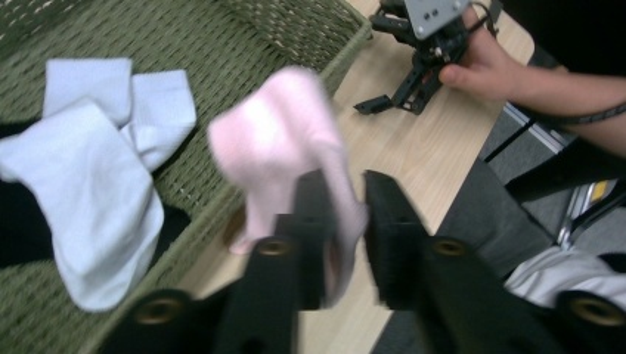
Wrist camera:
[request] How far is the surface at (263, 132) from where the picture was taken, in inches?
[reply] Depth: 5.5 inches.
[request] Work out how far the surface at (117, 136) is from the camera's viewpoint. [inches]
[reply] I'd estimate 10.5 inches.
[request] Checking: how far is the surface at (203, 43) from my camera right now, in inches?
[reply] Its depth is about 13.5 inches.
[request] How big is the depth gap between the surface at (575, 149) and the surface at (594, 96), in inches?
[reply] 5.9 inches, approximately.
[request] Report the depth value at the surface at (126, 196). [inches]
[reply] The depth is 10.1 inches.
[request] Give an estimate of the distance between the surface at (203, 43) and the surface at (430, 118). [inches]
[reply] It's about 11.2 inches.
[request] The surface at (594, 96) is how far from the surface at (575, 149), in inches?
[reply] It comes to 7.4 inches.
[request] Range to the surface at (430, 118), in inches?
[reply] The camera is 16.0 inches from the surface at (430, 118).
